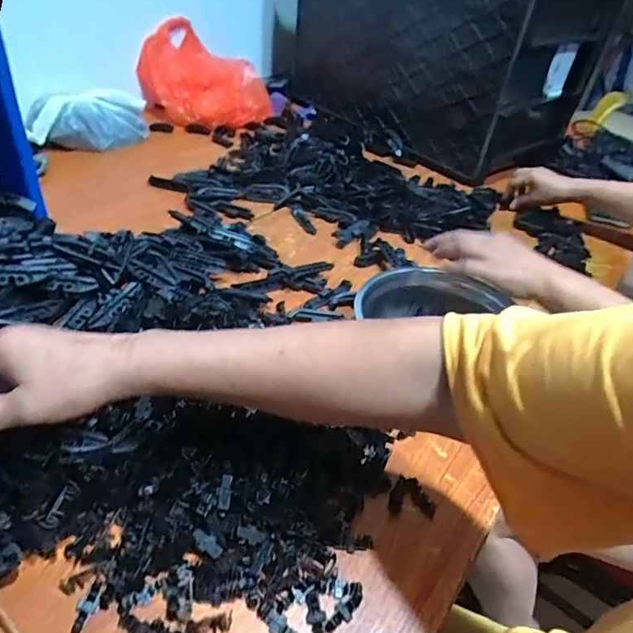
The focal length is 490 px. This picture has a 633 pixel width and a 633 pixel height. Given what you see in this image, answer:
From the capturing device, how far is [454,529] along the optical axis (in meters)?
0.414

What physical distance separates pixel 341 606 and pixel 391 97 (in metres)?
1.005

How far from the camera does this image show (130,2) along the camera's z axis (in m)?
1.082

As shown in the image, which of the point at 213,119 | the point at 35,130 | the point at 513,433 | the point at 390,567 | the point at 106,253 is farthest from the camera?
the point at 213,119

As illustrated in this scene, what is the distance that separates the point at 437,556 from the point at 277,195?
63.9 centimetres

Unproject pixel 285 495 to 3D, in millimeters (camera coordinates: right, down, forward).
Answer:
(-25, 144, 397)

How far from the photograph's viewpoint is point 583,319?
264mm

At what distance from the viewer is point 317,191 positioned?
0.857 meters

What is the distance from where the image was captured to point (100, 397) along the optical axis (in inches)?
12.55

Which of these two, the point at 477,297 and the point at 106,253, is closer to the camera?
the point at 106,253

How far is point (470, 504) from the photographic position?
0.437 metres

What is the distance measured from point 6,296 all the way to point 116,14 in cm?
90.9

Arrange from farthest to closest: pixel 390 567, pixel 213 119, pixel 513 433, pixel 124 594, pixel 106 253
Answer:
pixel 213 119 → pixel 106 253 → pixel 390 567 → pixel 124 594 → pixel 513 433

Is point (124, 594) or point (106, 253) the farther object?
point (106, 253)

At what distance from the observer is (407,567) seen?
38.7 centimetres

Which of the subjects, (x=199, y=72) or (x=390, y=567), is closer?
(x=390, y=567)

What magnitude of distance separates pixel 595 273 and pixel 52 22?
4.191ft

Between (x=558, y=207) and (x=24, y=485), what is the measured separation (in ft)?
2.999

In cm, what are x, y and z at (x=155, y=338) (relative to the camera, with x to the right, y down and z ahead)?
(-11.3, 1.6, 34.5)

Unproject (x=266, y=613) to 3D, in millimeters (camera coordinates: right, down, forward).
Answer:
(-35, 209, 345)

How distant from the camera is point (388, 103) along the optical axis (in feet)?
3.591

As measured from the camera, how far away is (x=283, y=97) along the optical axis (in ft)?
4.042

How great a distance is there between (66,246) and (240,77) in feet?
2.891
